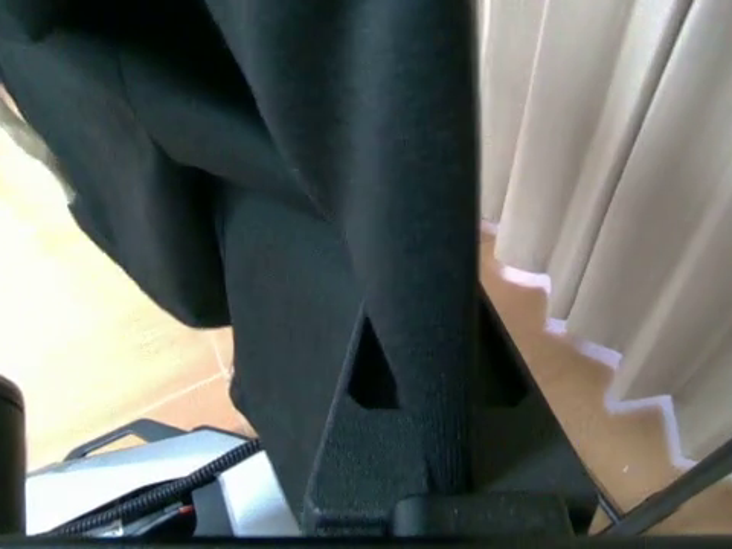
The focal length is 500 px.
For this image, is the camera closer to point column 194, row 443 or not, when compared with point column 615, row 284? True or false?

True

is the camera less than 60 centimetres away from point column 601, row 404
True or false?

False

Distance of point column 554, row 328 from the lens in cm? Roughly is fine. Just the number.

113

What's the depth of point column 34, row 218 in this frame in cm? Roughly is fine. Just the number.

147

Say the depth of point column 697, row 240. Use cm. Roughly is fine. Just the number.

75

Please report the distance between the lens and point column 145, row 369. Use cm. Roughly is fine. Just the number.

114

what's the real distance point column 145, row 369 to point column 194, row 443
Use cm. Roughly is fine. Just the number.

42

